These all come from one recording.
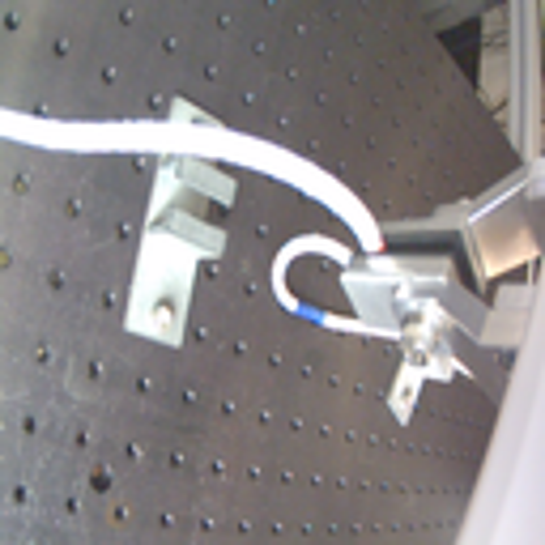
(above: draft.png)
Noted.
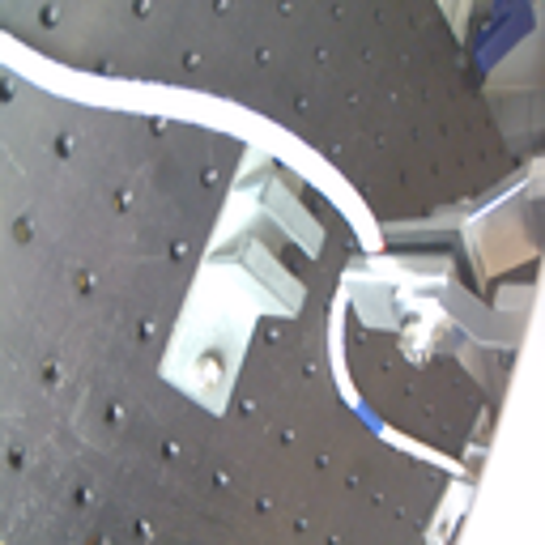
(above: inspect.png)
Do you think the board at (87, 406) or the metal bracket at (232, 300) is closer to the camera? board
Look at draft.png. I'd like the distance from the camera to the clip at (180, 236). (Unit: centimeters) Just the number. 18.7
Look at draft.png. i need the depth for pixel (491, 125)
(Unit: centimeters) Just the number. 42.4
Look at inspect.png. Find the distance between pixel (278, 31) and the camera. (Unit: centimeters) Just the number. 19.0
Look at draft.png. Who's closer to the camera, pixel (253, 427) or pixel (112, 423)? pixel (112, 423)
